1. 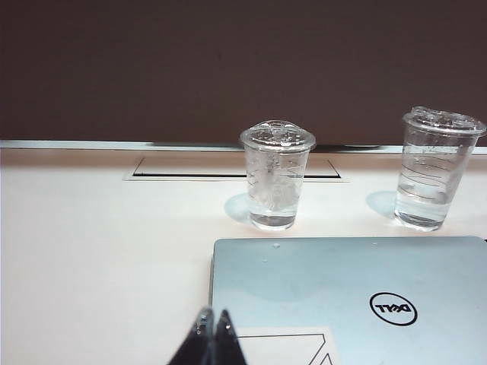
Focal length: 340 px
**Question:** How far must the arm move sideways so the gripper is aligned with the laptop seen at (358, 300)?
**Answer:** 10.7 centimeters right

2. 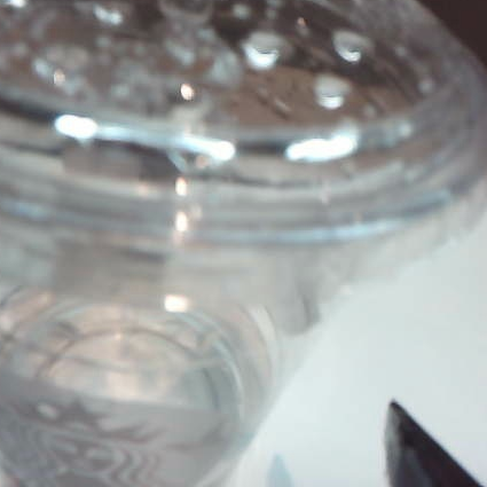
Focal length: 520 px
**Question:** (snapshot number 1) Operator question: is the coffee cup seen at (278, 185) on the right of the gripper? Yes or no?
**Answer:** yes

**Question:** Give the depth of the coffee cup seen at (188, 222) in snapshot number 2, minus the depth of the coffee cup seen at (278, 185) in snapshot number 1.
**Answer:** -20.0 centimeters

